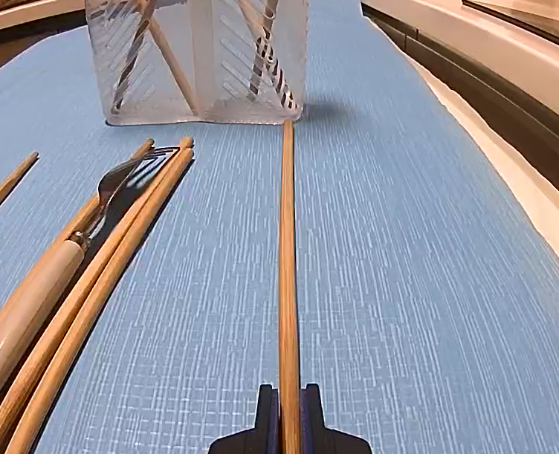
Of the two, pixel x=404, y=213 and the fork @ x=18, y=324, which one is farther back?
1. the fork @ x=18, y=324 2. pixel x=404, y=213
2.
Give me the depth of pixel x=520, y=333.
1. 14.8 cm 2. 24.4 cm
1.
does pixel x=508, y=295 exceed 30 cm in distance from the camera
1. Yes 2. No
2.
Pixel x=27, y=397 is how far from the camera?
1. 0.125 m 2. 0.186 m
1.
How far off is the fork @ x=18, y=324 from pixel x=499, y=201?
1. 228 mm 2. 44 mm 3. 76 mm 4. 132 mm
1.
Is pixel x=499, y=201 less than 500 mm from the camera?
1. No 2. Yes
2.
